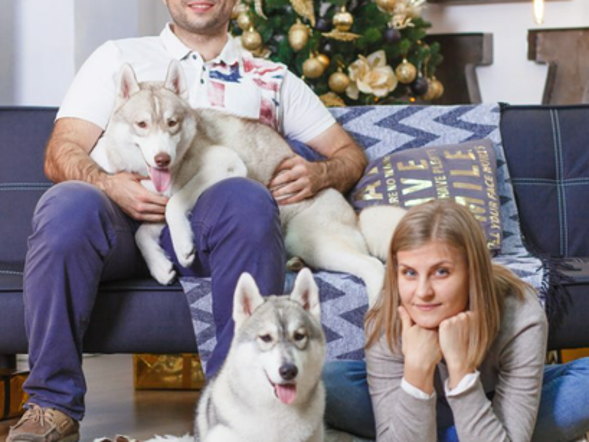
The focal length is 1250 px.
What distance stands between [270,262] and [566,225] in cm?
115

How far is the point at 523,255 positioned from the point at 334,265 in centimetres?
62

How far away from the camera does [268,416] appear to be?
2.30m

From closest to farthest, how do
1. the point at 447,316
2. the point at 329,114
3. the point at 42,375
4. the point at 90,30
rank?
the point at 447,316 < the point at 42,375 < the point at 329,114 < the point at 90,30

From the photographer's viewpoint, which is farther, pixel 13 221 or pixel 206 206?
pixel 13 221

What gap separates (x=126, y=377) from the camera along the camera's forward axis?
13.7 ft

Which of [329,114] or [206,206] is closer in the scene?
[206,206]

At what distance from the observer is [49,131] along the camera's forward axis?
3.54 metres

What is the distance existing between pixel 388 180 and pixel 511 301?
97 cm

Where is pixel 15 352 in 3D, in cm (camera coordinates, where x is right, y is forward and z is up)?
(-67, 303, -32)

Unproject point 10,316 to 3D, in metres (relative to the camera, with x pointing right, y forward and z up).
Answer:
(-0.68, 3.02, -0.23)

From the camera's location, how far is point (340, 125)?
3498 millimetres

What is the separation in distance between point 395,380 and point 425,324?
15 centimetres

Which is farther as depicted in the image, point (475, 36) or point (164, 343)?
point (475, 36)

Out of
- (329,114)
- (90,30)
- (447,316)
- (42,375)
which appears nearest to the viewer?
(447,316)

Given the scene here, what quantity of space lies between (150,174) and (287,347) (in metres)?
0.86

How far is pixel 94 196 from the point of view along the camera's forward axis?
289 centimetres

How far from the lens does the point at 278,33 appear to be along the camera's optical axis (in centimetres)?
493

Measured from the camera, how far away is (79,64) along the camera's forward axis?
4.67 m

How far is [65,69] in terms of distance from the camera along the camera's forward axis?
15.2ft

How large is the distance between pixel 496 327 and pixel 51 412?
1.04 m

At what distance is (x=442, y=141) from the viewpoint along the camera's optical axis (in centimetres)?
357

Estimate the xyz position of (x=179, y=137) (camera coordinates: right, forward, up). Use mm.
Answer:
(-270, 2934, 196)
